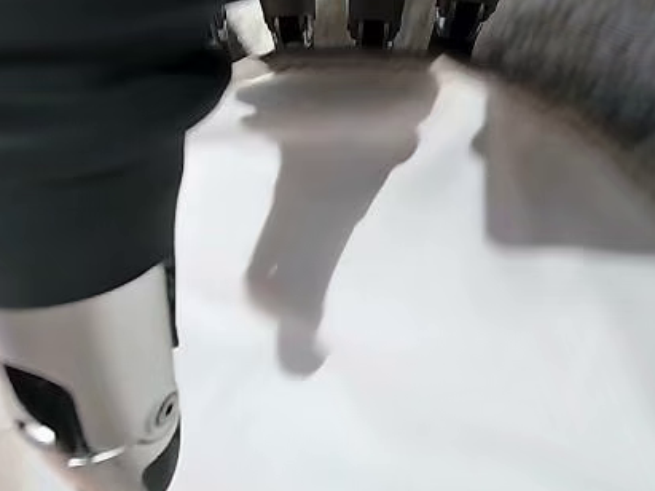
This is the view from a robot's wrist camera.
Weighing the surface at (x=32, y=383) against the surface at (x=45, y=64) for camera distance, the nearer is the surface at (x=45, y=64).
A straight line from the surface at (x=78, y=424) to the surface at (x=45, y=64) would be 5.2 cm long.
Measured in 3D, the distance from the surface at (x=39, y=408) to the surface at (x=85, y=137) is 4.3 cm.
From the viewpoint of this photo, the surface at (x=34, y=231) is 5.6 cm away.
The direct distance between the surface at (x=23, y=365) and the surface at (x=32, y=383) works out to 0.3 cm.
The depth of the surface at (x=78, y=424) minus the depth of the surface at (x=85, y=137) comes out to 2.2 cm.
